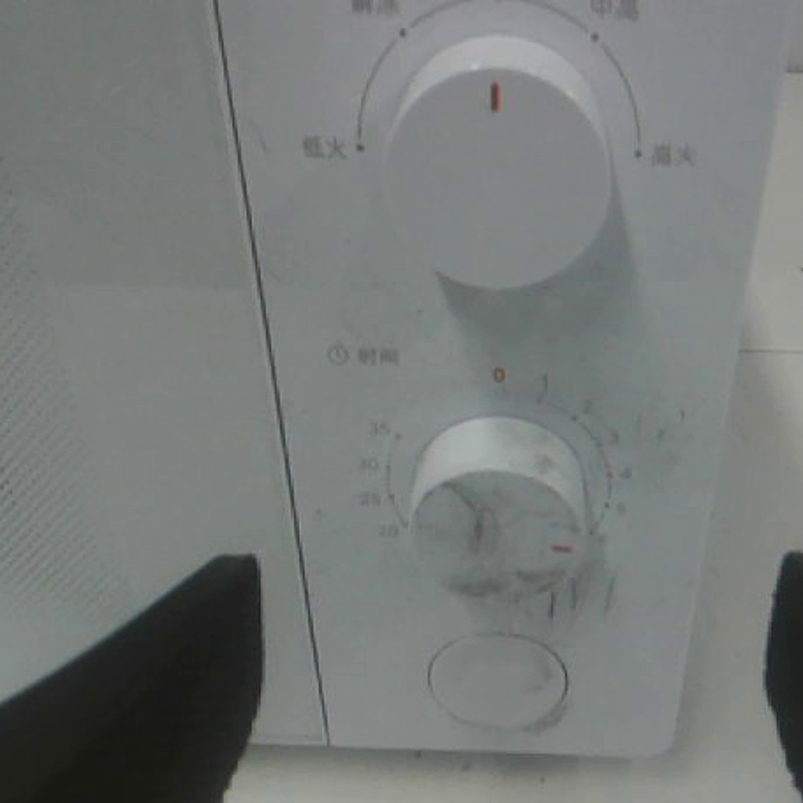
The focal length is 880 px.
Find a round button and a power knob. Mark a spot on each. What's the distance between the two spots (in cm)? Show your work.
Round button: pixel (499, 680), depth ~ 22.5 cm
Power knob: pixel (504, 176), depth ~ 13.9 cm
Offset across the image ~ 10.8 cm
Depth offset = 22.5 - 13.9 = 8.6 cm
Distance = sqrt(offset across the image**2 + depth offset**2) = sqrt(10.8**2 + 8.6**2) = 13.8 cm
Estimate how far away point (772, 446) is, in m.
0.393
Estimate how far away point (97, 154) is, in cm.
15.8
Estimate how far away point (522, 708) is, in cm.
23.1
